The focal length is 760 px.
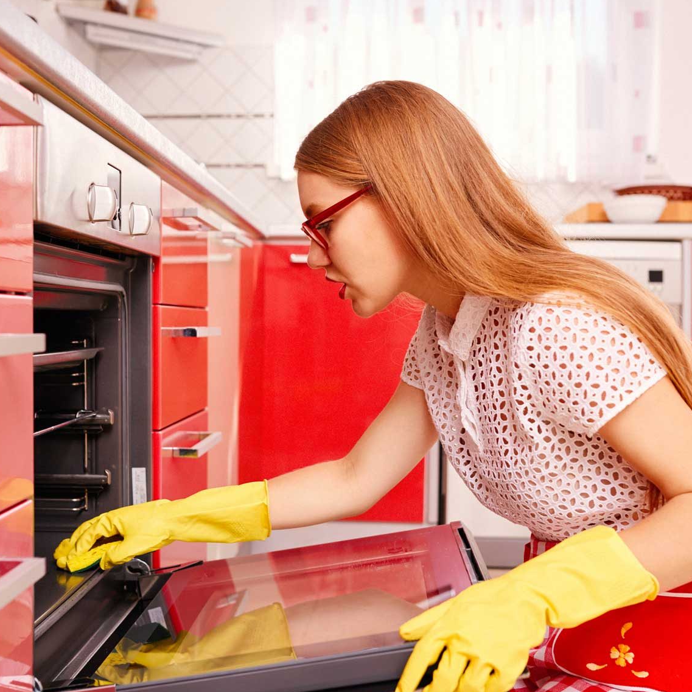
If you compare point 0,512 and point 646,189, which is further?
point 646,189

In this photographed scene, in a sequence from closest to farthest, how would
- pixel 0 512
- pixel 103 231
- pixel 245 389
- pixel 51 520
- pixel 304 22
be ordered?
pixel 0 512 → pixel 103 231 → pixel 51 520 → pixel 245 389 → pixel 304 22

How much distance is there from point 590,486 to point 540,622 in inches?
10.0

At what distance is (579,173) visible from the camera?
2.84m

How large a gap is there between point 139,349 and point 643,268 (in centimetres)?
152

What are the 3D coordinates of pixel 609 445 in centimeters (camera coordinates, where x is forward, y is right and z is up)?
(88, 31, -12)

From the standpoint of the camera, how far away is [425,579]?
0.80m

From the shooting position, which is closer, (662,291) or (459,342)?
(459,342)

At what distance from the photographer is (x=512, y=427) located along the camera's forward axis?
36.5 inches

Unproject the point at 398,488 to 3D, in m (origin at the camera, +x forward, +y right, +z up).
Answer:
(2.17, 0.15, -0.41)

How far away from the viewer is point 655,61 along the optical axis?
287 cm

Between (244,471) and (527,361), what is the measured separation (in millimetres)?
1314

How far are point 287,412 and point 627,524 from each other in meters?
1.38

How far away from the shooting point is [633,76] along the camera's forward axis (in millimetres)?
2837

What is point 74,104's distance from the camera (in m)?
0.85

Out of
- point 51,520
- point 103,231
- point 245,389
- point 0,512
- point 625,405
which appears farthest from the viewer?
point 245,389

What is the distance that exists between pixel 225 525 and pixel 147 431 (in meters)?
0.25

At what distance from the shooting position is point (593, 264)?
35.2 inches

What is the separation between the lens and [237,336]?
1.92 meters

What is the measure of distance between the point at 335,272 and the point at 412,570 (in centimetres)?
38

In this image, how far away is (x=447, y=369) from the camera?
1.08m

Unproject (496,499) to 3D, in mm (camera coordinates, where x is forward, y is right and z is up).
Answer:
(1034, 205, -210)

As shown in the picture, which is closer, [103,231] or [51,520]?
[103,231]
